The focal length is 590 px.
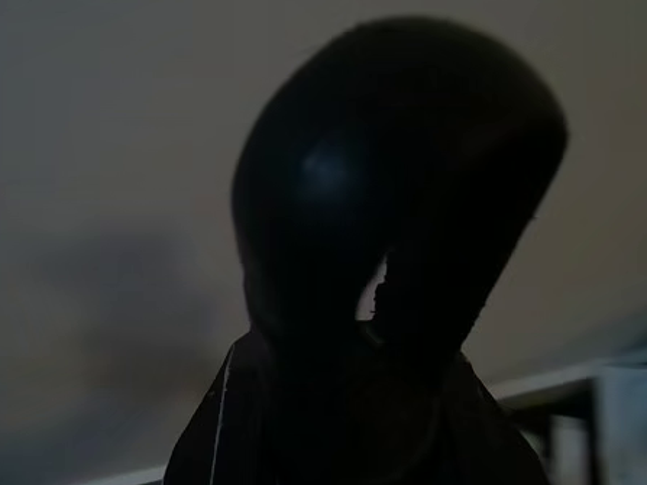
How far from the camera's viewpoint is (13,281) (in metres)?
0.318

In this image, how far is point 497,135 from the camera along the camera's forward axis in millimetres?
58

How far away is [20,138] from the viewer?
0.811ft

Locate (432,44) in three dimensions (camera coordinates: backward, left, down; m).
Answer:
(-0.062, -0.011, -0.021)

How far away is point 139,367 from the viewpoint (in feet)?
1.372

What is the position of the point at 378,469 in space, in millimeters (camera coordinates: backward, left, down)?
(-72, -6, 27)

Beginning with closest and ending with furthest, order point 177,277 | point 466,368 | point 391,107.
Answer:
point 391,107 < point 466,368 < point 177,277

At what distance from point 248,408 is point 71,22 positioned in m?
0.190

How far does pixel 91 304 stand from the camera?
34.8cm

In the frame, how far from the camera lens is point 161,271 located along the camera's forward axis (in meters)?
0.335

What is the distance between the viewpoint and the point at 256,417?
7.4 centimetres

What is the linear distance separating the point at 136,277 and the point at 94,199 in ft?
0.225

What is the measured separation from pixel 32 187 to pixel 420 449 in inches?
9.94

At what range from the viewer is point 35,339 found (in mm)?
366

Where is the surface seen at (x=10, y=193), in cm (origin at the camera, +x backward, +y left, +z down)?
(-27.0, 14.9, -2.4)

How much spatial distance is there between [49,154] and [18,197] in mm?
34

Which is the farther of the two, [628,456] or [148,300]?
[628,456]

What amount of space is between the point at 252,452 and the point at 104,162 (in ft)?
0.742

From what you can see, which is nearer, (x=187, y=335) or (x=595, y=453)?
(x=187, y=335)

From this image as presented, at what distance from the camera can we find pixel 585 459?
639 millimetres

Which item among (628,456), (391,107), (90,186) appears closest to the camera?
(391,107)

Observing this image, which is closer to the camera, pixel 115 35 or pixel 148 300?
pixel 115 35
